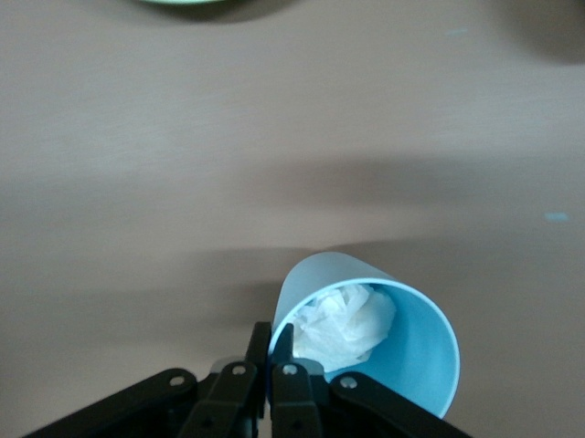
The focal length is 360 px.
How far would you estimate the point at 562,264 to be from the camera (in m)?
0.235

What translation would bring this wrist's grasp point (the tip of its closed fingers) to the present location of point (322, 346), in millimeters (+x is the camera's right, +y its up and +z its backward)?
(25, -4, -27)

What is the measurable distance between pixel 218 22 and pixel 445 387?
0.722 feet

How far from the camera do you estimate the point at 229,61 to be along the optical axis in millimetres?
206

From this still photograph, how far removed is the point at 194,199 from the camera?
8.67 inches

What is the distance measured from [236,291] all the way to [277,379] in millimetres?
123

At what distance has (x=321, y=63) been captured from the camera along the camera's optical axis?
0.681ft

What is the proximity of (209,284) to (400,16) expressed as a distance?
200 mm

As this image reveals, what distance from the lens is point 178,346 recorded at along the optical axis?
238 mm

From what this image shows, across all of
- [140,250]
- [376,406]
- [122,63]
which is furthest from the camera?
[140,250]

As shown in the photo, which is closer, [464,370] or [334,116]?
[334,116]

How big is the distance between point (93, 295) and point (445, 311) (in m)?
0.234

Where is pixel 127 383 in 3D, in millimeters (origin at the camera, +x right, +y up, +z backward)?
(-115, -111, -242)

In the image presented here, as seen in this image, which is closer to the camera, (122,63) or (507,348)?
(122,63)

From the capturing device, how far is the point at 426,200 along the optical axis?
0.736ft

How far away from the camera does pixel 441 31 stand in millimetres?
206

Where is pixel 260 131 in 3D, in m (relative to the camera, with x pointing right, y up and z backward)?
(-0.021, 0.055, -0.214)

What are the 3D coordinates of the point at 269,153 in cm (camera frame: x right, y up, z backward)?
(-1.6, 4.2, -21.6)

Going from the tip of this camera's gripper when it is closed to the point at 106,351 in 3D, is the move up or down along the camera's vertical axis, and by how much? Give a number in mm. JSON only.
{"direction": "down", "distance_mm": 25}

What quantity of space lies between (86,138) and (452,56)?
225 mm

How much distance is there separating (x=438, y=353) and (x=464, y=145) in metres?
0.130

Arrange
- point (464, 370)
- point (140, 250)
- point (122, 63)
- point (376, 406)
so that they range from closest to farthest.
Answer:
1. point (376, 406)
2. point (122, 63)
3. point (140, 250)
4. point (464, 370)

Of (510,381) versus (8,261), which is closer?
(8,261)

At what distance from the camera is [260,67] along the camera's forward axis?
20.7 centimetres

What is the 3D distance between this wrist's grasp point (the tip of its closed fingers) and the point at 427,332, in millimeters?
73

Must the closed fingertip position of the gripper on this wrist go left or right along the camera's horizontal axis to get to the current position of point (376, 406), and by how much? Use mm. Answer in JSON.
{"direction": "right", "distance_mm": 33}

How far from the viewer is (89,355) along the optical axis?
9.33 inches
